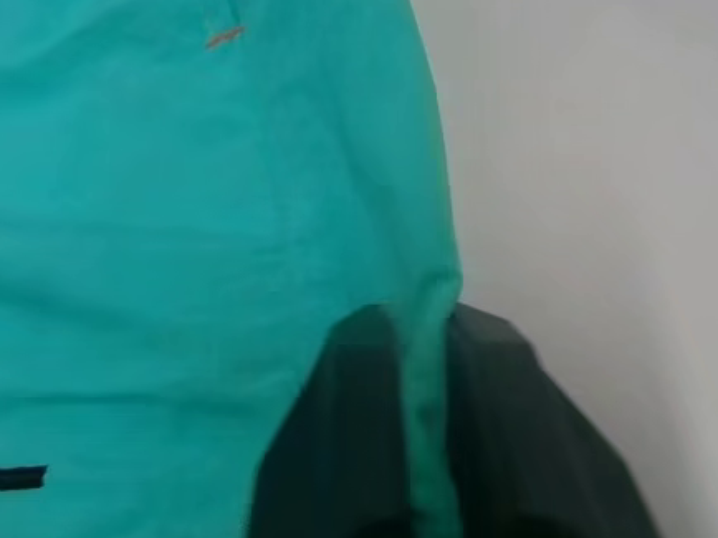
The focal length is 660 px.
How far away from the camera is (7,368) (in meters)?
0.113

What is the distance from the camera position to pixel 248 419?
0.103 m

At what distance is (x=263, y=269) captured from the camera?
11.3 centimetres

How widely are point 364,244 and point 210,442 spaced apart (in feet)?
0.131

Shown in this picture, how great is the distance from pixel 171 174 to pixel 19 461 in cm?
5.8

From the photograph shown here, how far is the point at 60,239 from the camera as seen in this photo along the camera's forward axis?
12.3 centimetres

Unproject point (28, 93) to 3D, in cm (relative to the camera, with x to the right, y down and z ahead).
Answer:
(-7.7, -4.1, 15.1)

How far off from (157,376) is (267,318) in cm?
2.0

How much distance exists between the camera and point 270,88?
12.9cm

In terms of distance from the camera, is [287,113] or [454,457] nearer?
[454,457]

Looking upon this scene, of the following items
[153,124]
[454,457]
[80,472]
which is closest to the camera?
[454,457]

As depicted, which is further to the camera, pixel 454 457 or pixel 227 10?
pixel 227 10

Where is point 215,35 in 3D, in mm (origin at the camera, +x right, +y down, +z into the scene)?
(-31, -51, 141)

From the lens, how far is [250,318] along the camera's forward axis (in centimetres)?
11.0

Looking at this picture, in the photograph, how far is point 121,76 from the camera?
0.474 ft

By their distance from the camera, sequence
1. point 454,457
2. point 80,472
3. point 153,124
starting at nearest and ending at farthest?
point 454,457
point 80,472
point 153,124

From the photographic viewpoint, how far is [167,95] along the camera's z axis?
139 millimetres

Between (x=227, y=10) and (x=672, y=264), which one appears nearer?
(x=672, y=264)

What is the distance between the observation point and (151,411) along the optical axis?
106 mm

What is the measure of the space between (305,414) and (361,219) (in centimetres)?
4.3

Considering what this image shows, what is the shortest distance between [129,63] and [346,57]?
0.188 ft

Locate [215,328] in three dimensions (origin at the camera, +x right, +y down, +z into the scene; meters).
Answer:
(-0.024, 0.010, 0.110)
